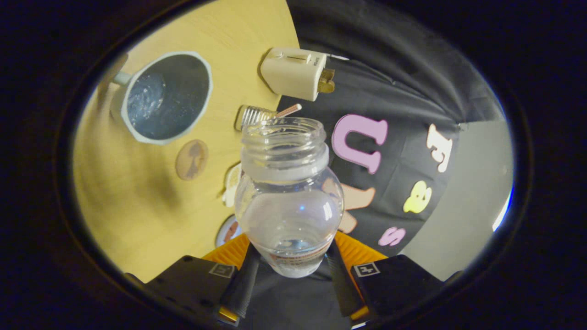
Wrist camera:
- What's the depth of the point at (320, 201) in this frame?
[A] 0.076 metres [B] 0.036 metres
- A
- What's the depth of the bottle at pixel (289, 197) in this frame?
[A] 0.120 metres [B] 0.074 metres
- B
- What's the depth of the point at (268, 276) in this frame?
[A] 0.352 metres [B] 0.160 metres [C] 0.771 metres
- C
- What's the depth of the point at (228, 220) in this frame?
[A] 0.463 metres [B] 0.795 metres
- A
- What's the depth of the point at (303, 283) in this frame?
[A] 0.250 metres [B] 0.798 metres [C] 0.140 metres [D] 0.447 metres
- B
- What's the depth of the point at (265, 245) in this frame?
[A] 0.037 metres [B] 0.078 metres
- B
